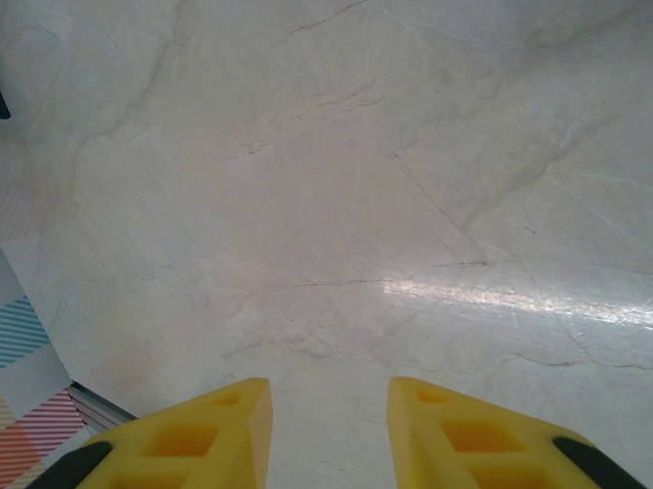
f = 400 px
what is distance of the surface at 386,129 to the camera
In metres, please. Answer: 0.168 metres
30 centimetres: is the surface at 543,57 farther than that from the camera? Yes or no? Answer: no
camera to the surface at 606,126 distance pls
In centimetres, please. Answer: 12.7 centimetres
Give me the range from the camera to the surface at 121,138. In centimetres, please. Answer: 27.3 centimetres
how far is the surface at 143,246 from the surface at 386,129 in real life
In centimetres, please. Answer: 23.4 centimetres
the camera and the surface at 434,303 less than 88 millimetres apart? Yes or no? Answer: no
